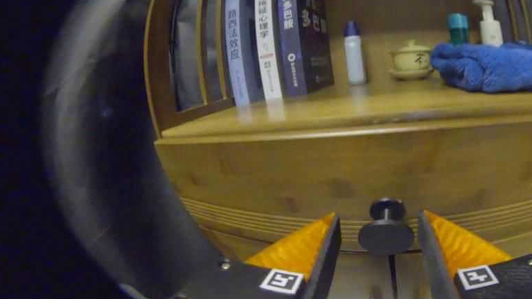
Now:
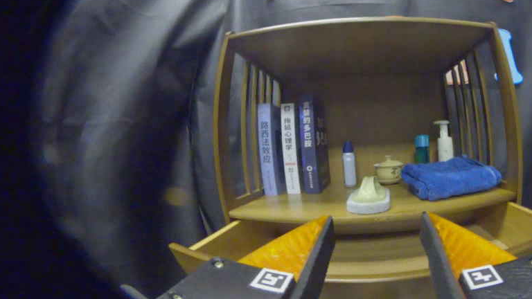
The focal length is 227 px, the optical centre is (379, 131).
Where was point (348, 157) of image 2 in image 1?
[351, 42]
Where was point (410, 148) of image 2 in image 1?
[441, 34]
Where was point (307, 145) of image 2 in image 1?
[288, 25]
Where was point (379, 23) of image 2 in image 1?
out of view
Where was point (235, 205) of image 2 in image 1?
[180, 119]
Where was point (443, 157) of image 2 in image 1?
[490, 43]
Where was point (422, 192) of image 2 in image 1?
[471, 74]
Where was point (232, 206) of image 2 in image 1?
[172, 123]
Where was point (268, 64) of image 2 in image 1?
out of view
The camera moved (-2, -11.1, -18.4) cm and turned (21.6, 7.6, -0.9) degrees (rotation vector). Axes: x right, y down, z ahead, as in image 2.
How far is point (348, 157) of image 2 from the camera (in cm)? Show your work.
Match in image 1: (351, 42)
Lens distortion: too large to triangulate
Depth ≈ 60.1 cm
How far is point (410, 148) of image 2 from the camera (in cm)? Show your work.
Match in image 1: (441, 34)
Lens distortion: too large to triangulate
Depth ≈ 71.9 cm
